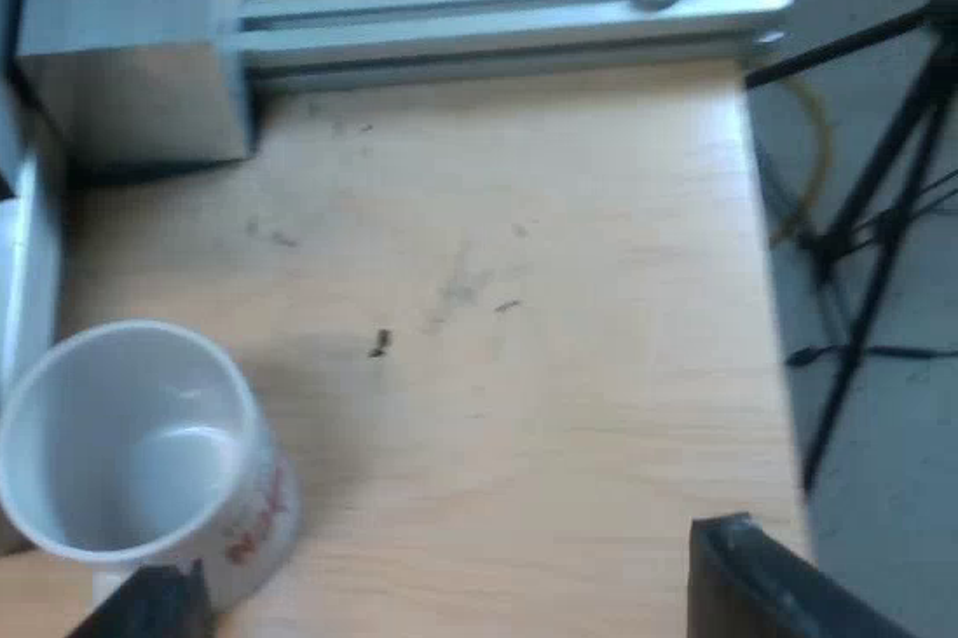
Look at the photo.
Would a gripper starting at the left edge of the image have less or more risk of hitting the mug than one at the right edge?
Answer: more
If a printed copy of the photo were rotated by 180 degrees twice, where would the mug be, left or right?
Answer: left
